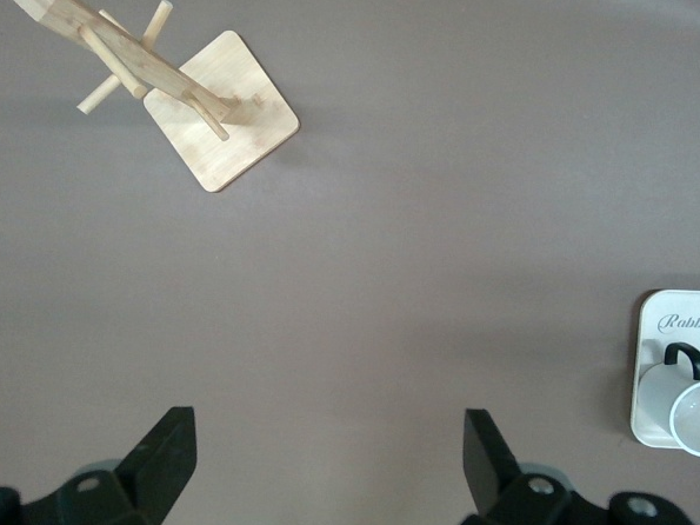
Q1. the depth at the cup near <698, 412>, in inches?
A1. Its depth is about 24.0 inches.

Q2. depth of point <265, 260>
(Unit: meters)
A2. Its depth is about 0.647 meters.

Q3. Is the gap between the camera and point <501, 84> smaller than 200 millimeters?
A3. No

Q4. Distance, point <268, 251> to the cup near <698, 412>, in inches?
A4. I'd say 24.8 inches.

